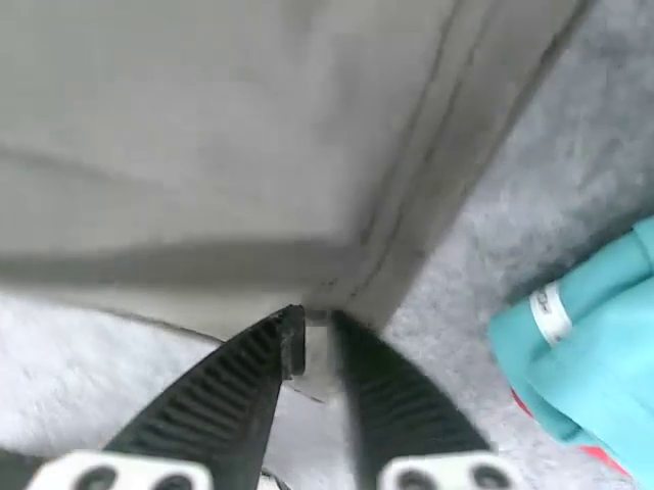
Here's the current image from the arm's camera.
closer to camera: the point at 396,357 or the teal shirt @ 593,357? The point at 396,357.
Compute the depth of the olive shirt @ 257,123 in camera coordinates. Around 13.8 cm.
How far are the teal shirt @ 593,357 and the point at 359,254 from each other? Around 7.9 cm.
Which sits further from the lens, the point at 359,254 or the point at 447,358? The point at 447,358.
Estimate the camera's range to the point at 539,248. Around 16.7 cm.
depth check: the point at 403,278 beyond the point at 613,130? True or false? True.
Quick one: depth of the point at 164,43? Around 12.8 cm.
